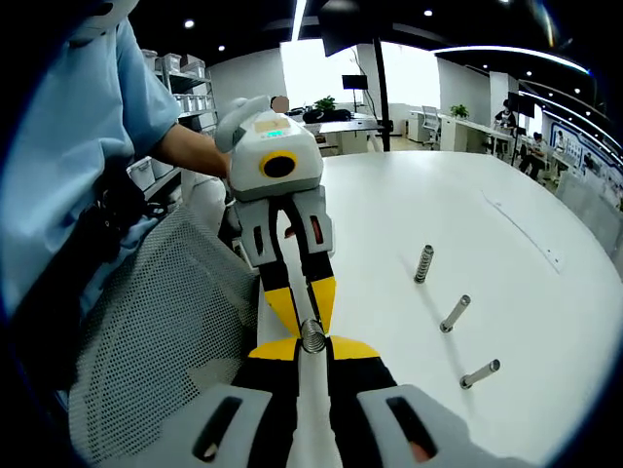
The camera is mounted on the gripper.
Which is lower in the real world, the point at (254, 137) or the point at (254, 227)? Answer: It's the point at (254, 227).
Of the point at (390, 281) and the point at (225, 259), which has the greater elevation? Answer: It's the point at (225, 259).
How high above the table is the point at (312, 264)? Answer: Its height is 4.0 inches.
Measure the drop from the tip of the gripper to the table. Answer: I'd estimate 3.7 inches.
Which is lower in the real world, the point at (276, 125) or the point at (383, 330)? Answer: The point at (383, 330) is lower.
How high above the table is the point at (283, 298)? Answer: Its height is 3.6 inches.
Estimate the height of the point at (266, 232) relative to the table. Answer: It's 4.9 inches up.
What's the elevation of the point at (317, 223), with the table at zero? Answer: Its height is 4.8 inches.
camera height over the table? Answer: The camera is at 8.6 inches.
